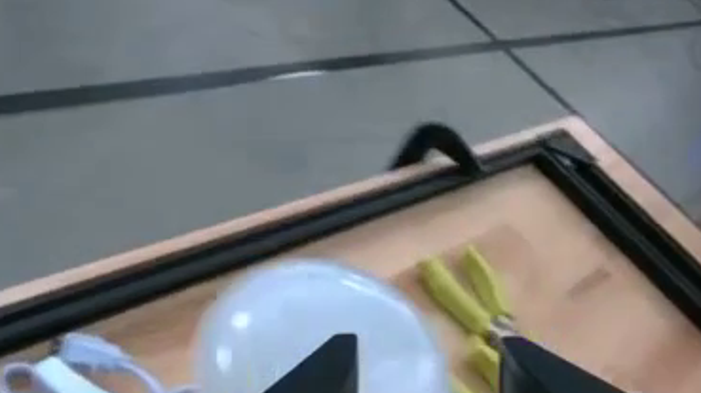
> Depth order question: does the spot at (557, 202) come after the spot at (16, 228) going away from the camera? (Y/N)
N.
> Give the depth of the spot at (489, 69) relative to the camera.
The spot at (489, 69) sits about 3.07 metres away.
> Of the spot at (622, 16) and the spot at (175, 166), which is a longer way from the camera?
The spot at (622, 16) is deeper.
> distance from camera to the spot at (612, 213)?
Its depth is about 0.73 metres.
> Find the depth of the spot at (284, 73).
That's 2.28 metres.
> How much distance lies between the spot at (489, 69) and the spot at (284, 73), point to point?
Around 1.23 metres.
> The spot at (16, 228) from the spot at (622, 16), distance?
Roughly 3.72 metres.
